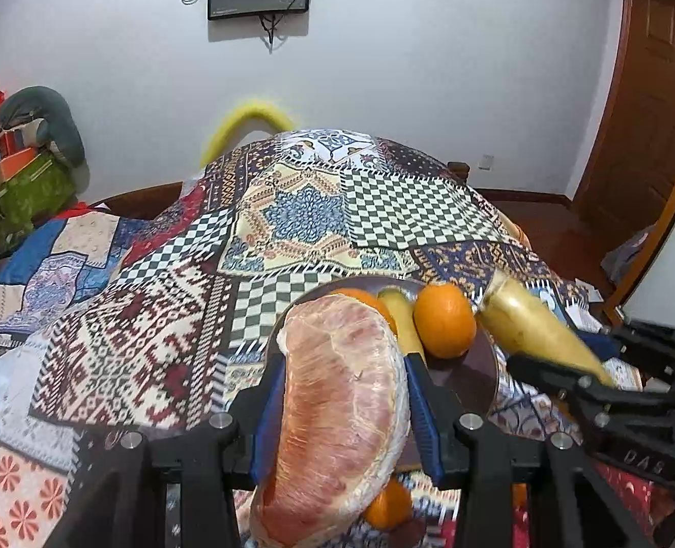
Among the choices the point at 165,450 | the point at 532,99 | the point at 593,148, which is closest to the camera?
the point at 165,450

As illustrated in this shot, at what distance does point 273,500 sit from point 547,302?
0.36 m

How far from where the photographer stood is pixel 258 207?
41.7 cm

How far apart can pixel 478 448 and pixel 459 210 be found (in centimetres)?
49.3

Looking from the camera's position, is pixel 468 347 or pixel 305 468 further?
pixel 468 347

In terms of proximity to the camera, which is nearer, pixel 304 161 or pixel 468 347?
pixel 468 347

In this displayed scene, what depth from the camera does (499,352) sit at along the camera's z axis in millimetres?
257

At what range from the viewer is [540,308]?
0.14 metres

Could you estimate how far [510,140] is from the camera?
1491 millimetres

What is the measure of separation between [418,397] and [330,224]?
1.128ft

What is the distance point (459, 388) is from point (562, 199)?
235.3 cm

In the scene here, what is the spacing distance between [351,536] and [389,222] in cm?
39.7

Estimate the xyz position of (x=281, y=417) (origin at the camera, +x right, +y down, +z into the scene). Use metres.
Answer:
(-0.019, 0.047, 0.095)

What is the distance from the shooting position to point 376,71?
116.2 cm

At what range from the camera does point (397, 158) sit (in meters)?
0.58

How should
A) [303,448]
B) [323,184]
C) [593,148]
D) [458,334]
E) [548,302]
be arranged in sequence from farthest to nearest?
[593,148] > [323,184] > [548,302] > [458,334] > [303,448]

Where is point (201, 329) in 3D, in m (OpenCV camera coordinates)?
(-0.124, 0.050, 0.264)

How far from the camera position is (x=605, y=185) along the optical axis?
55.85 inches

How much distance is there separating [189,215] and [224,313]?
0.28 metres

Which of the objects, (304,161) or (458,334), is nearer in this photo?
(458,334)

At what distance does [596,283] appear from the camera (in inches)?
49.27

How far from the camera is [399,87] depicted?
1.23 m

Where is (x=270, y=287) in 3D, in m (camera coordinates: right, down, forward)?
(-0.069, 0.014, 0.315)
